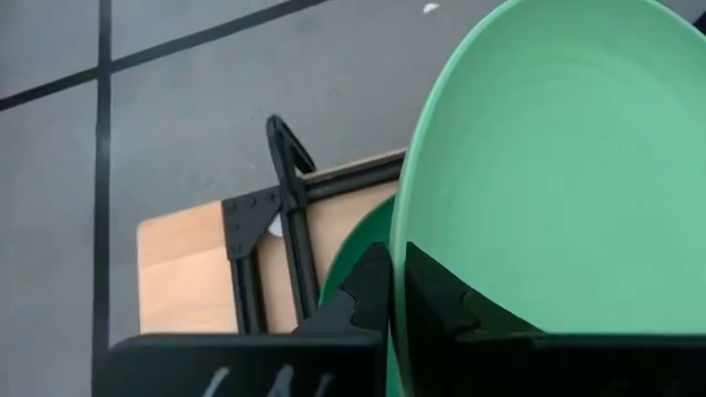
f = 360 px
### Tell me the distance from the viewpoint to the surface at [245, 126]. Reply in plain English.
1.40 m, roughly.

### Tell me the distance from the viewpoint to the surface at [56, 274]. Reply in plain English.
1.38 m, roughly.

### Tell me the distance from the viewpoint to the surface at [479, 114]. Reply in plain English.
0.13 m, roughly.

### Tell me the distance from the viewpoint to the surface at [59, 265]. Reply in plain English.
1.39 m, roughly.

